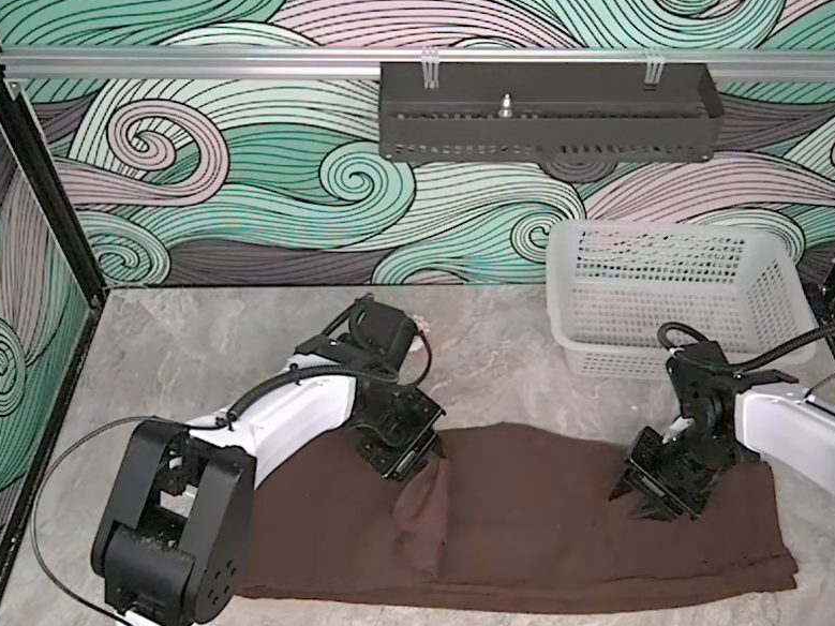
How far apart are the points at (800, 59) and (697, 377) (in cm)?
47.4
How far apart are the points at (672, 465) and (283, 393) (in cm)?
44.5
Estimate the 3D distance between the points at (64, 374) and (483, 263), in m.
0.67
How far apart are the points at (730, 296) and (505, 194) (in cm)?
39.9
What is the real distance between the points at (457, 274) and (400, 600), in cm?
57.0
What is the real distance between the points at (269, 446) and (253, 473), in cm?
5.7
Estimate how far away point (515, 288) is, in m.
1.26
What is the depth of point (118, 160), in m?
1.12
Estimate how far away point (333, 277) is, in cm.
126.8
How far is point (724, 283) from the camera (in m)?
1.23
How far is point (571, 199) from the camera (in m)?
1.19
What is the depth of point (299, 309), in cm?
122.2
